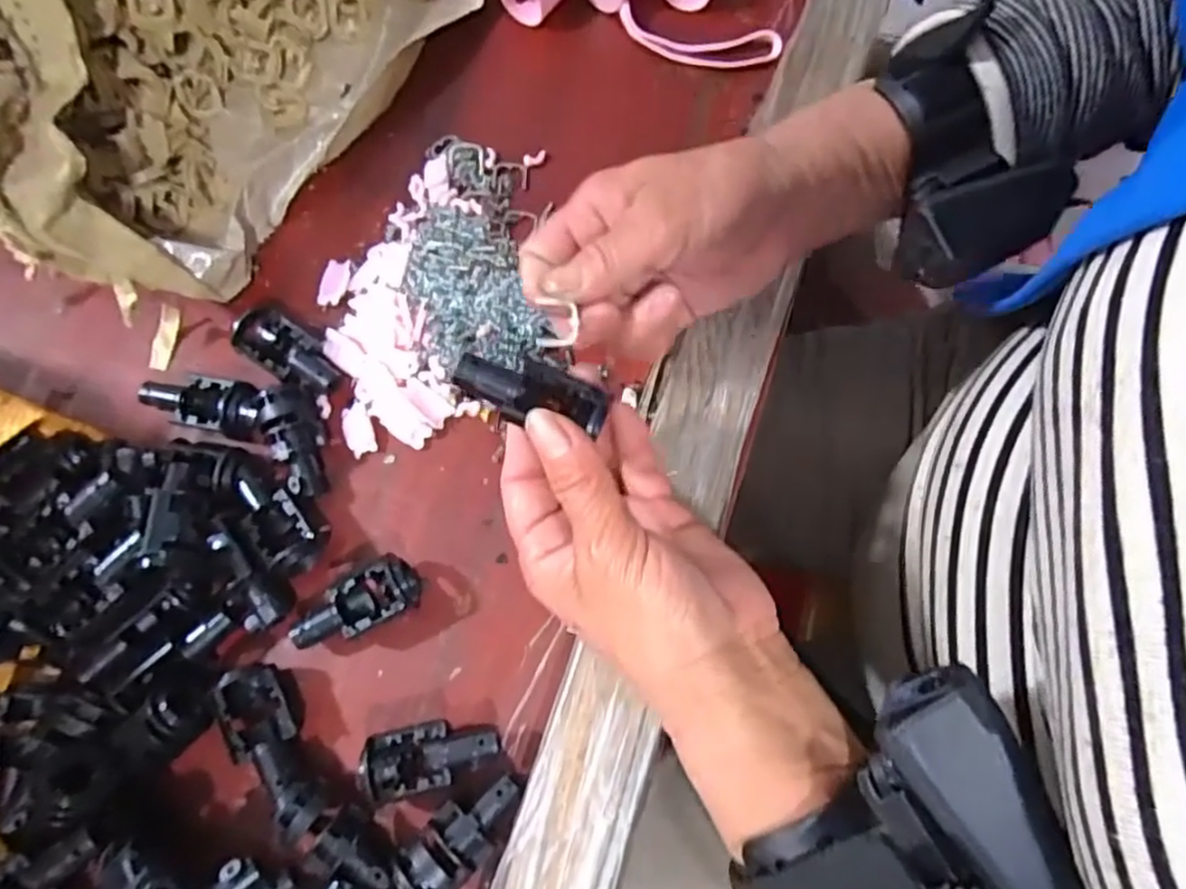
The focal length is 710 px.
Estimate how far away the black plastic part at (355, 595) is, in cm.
30.6
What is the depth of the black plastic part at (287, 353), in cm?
34.2
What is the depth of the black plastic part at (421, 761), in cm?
28.7
